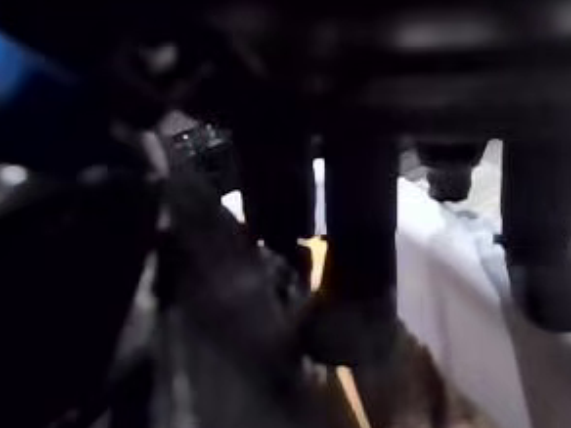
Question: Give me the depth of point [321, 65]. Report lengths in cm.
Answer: 5.9

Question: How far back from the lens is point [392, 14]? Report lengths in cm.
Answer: 5.3

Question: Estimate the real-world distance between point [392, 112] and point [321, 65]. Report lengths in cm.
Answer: 1.2

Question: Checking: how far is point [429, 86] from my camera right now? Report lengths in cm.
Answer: 6.1

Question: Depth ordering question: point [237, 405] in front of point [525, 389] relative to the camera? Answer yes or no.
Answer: Yes.

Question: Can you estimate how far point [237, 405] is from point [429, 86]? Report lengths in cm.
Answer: 3.8

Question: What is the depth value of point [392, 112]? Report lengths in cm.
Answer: 6.7

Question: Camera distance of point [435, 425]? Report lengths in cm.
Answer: 12.3

